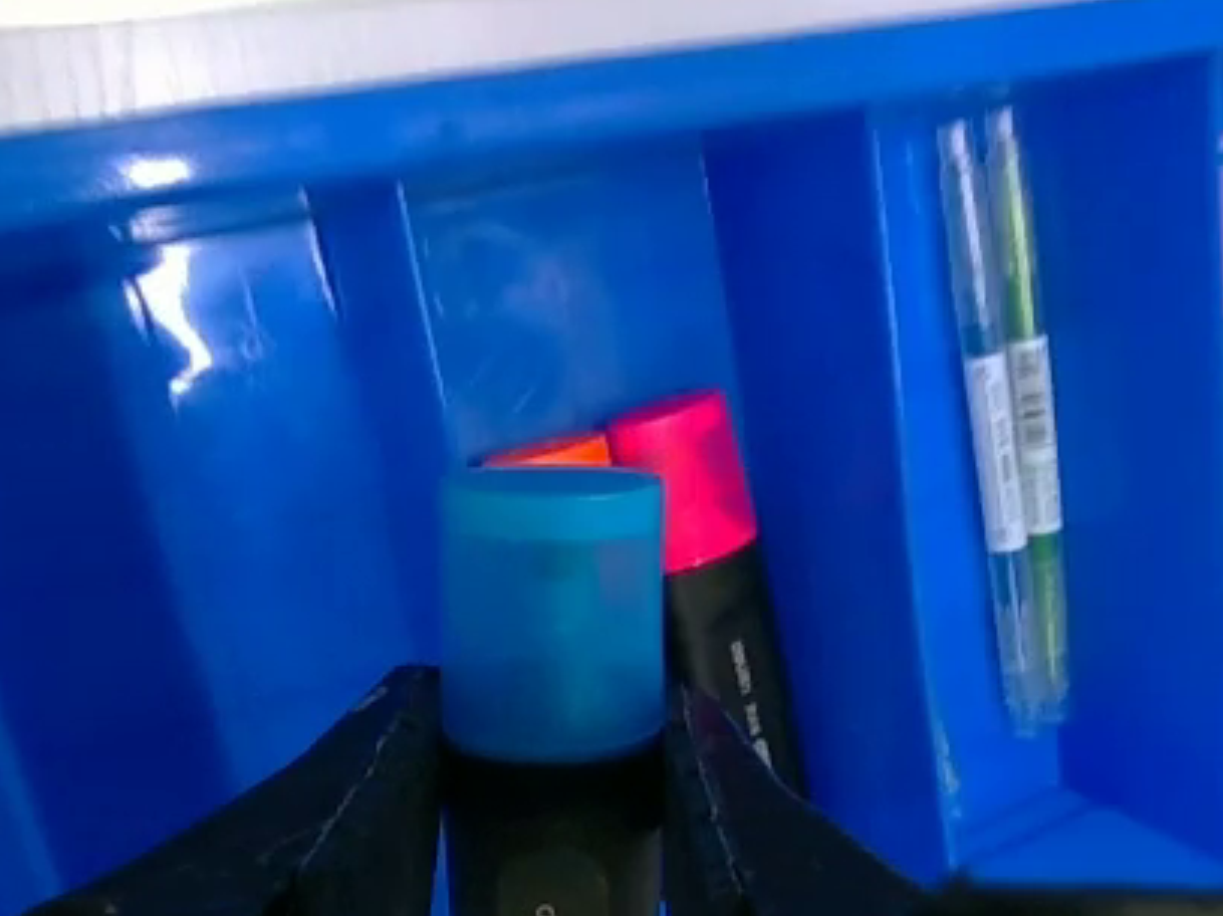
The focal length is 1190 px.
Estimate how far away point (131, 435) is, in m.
0.21
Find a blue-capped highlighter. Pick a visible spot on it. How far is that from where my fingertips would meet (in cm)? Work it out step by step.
Where the fingertips would meet: pixel (551, 707), depth: about 14.9 cm
Blue-capped highlighter: pixel (555, 655), depth: about 12.5 cm
Forward = object depth - fingertip depth = 12.5 - 14.9 = -2.4 cm
Right of the fingertips: about 0.1 cm
Down from the fingertips: about -0.8 cm
Total distance = sqrt(forward^2 + right^2 + down^2) = sqrt((-2.4)^2 + 0.1^2 + (-0.8)^2) = 2.5 cm
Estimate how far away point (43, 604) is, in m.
0.21
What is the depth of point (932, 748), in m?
0.23
